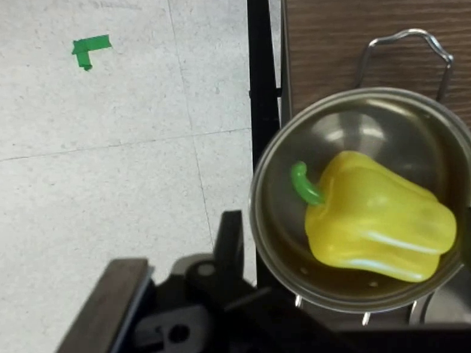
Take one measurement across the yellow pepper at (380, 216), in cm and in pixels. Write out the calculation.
Physical size ≈ 6.2 cm
Edges: (305, 201), (455, 231)
Size in the image = √((455 − 305)² + (231 − 201)²) = 153 px
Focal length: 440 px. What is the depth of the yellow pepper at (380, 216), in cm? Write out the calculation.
Distance from the camera = focal length × physical size ÷ size in the image = 440 × 6.2 ÷ 153 = 17.8 cm
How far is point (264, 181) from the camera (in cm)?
18.8
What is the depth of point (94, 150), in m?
0.88
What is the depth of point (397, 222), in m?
0.18
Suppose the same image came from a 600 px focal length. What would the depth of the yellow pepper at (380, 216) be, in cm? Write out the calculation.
Distance from the camera = focal length × physical size ÷ size in the image = 600 × 6.2 ÷ 153 = 24.3 cm
